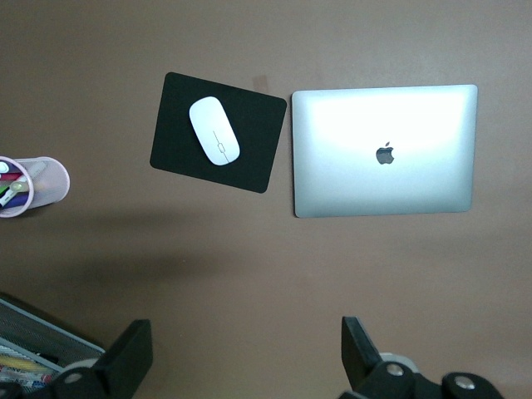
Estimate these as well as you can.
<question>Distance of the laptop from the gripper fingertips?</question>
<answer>~44.5 centimetres</answer>
